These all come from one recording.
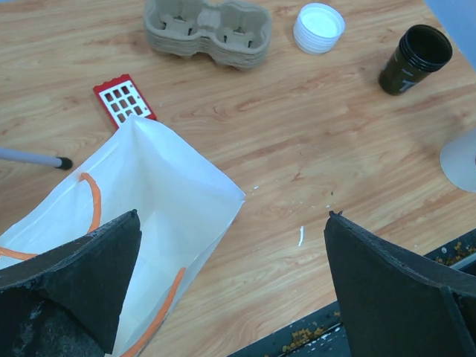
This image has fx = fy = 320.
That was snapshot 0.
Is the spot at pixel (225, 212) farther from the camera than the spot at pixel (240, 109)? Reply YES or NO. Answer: NO
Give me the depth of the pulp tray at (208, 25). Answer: 53.7 cm
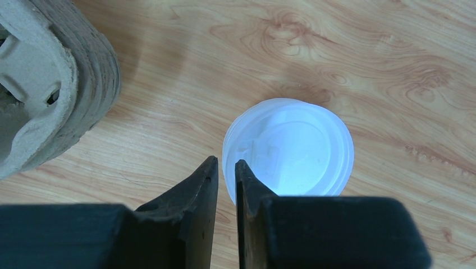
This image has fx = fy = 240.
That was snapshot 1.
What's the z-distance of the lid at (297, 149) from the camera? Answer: 17.5 cm
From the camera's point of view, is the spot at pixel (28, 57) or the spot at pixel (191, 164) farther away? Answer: The spot at pixel (191, 164)
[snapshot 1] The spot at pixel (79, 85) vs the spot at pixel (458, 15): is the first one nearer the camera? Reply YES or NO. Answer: YES
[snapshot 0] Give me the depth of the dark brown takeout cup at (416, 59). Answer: 55.3 cm
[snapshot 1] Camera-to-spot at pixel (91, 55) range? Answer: 12.8 cm
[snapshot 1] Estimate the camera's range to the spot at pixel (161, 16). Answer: 18.3 cm
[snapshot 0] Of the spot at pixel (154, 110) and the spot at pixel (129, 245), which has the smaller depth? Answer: The spot at pixel (129, 245)
